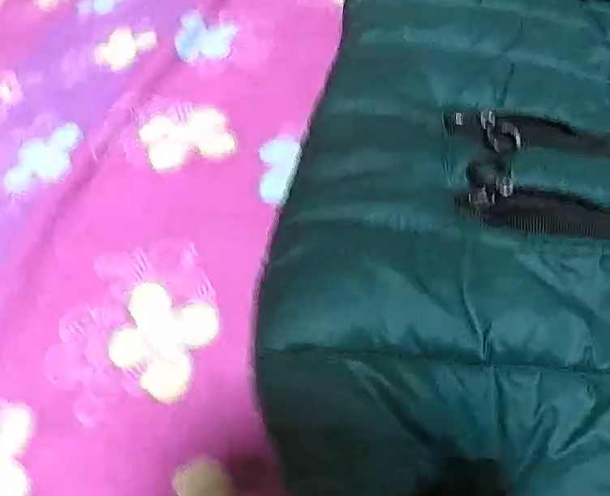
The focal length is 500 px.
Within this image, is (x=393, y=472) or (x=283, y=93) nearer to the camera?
(x=393, y=472)

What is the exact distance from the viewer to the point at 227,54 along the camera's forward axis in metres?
0.25

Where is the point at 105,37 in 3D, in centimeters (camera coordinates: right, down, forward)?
(-12.6, -13.2, 27.3)

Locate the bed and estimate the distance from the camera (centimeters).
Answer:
[36, 206], 19.4 centimeters

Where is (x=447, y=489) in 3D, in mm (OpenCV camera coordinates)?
(31, 53, 98)

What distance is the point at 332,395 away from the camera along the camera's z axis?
111 millimetres

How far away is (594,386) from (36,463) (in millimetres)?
166

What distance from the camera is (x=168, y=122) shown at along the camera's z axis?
21.6 cm

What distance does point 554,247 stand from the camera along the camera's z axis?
5.21 inches

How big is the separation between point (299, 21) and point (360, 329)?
0.21 meters

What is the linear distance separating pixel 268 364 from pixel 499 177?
0.308 ft

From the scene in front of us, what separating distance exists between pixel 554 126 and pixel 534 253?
0.224 ft

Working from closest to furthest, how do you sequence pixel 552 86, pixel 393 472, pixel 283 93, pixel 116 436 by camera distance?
pixel 393 472
pixel 116 436
pixel 552 86
pixel 283 93

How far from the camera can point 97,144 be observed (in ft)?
0.69

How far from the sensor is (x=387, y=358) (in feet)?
0.37

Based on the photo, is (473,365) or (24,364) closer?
(473,365)

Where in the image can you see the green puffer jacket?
(565,286)

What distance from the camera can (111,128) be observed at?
0.709ft

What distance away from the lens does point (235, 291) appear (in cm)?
16.4
